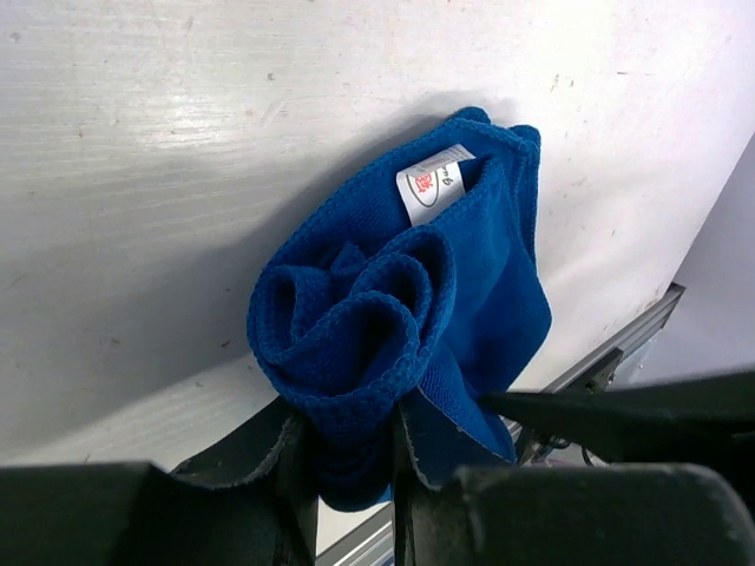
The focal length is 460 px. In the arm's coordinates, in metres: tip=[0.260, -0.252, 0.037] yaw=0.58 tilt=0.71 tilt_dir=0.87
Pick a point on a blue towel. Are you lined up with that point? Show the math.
Blue towel: pixel (373, 307)
Where the gripper would land if lowered straight down: (309, 316)
Gap right in the picture: about -0.006 m, ignoring height (the point only appears right of the landing spot because of the viewpoint)
Gap up in the picture: about 0.036 m
Picture right, in the arm's axes = (cos(yaw), sin(yaw)) = (cos(0.58), sin(0.58)) = (0.836, 0.548)
Picture up, in the arm's axes = (-sin(yaw), cos(yaw)) = (-0.548, 0.836)
Move = gap right * picture right + gap up * picture up = -0.006 * (0.836, 0.548) + 0.036 * (-0.548, 0.836) = (-0.025, 0.027) m
Goal = tip + move = (0.260, -0.252) + (-0.025, 0.027) = (0.235, -0.225) m
Length of the move = sqrt((-0.025)^2 + 0.027^2) = 0.037 m
Lined up (within 0.02 m)? 0.037 >= 0.02, so no
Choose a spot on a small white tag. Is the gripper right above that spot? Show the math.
Small white tag: pixel (431, 185)
Where the gripper would land if lowered straight down: (309, 316)
Gap right in the picture: about 0.040 m
Gap up in the picture: about 0.045 m
Picture right, in the arm's axes = (cos(yaw), sin(yaw)) = (cos(0.58), sin(0.58)) = (0.836, 0.548)
Picture up, in the arm's axes = (-sin(yaw), cos(yaw)) = (-0.548, 0.836)
Move = gap right * picture right + gap up * picture up = 0.040 * (0.836, 0.548) + 0.045 * (-0.548, 0.836) = (0.009, 0.060) m
Goal = tip + move = (0.260, -0.252) + (0.009, 0.060) = (0.269, -0.192) m
Length of the move = sqrt(0.009^2 + 0.060^2) = 0.061 m
Lined up (within 0.02 m)? 0.061 >= 0.02, so no
